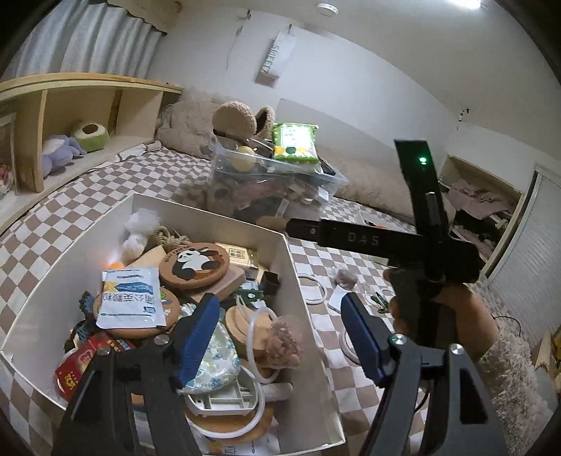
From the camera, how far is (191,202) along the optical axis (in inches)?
21.92

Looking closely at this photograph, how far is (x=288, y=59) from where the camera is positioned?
93.2 centimetres

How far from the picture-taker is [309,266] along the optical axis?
1.624 feet

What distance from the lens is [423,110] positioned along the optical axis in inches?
43.18

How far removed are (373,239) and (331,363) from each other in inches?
9.48

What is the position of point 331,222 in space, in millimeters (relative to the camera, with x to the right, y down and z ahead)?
(37, -12, 145)

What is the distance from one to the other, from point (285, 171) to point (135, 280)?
406mm

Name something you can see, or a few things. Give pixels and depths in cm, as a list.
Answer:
- white cardboard box [296,295]: 24.8 cm
- white sachet [129,301]: 16.3 cm
- panda coaster [195,261]: 26.1 cm
- pink crumpled bag [284,342]: 19.5 cm

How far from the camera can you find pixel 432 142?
1.236 metres

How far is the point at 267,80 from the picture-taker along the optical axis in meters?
1.004

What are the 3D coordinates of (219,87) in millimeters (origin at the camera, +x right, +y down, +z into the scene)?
(-344, -900, 996)

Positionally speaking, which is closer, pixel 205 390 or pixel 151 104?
pixel 205 390

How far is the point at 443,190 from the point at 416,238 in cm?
183.3

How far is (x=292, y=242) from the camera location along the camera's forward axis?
1.867 ft

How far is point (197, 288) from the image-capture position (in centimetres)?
23.6

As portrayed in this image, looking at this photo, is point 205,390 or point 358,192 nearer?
point 205,390

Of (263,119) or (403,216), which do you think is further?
(403,216)

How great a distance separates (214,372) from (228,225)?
0.757 feet
